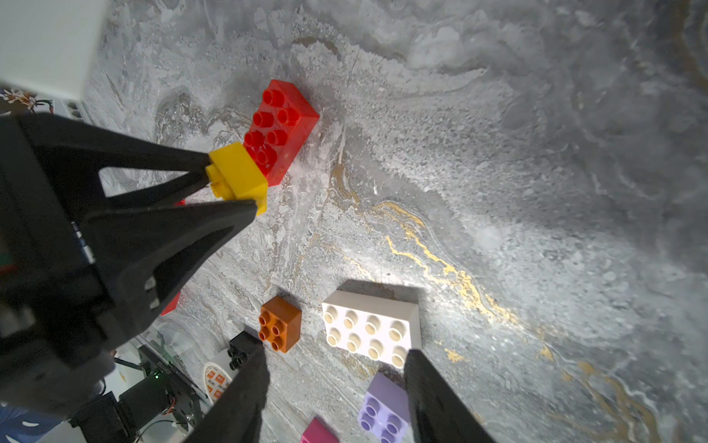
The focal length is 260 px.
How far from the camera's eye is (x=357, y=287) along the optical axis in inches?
7.42

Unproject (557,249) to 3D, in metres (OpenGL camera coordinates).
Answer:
(0.093, -0.012, -0.125)

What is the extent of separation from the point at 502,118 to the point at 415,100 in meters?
0.042

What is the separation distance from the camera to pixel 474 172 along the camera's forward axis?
0.439 feet

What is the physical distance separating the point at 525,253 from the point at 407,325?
2.78 inches

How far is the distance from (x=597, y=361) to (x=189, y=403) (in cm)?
50.9

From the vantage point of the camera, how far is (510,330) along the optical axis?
0.144 m

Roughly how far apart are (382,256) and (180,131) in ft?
0.777

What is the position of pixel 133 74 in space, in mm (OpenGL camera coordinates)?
(-246, 153, -271)

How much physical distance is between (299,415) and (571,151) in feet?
0.999

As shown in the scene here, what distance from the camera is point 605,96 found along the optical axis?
106 millimetres

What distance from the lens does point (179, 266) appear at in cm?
13.7

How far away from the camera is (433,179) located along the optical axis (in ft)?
0.473

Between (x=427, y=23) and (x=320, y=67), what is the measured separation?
0.215 ft

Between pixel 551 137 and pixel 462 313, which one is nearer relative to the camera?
pixel 551 137

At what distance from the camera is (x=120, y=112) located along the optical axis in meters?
0.307

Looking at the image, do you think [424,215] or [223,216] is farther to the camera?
[424,215]

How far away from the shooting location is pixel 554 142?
0.382ft

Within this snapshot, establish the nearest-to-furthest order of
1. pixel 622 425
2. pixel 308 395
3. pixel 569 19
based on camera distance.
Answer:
1. pixel 569 19
2. pixel 622 425
3. pixel 308 395

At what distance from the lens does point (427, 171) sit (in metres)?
0.145

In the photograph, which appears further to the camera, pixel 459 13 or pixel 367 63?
pixel 367 63

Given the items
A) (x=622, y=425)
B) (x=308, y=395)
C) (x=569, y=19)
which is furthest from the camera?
(x=308, y=395)

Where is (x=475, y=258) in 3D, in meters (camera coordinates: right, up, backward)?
(0.065, -0.018, -0.144)
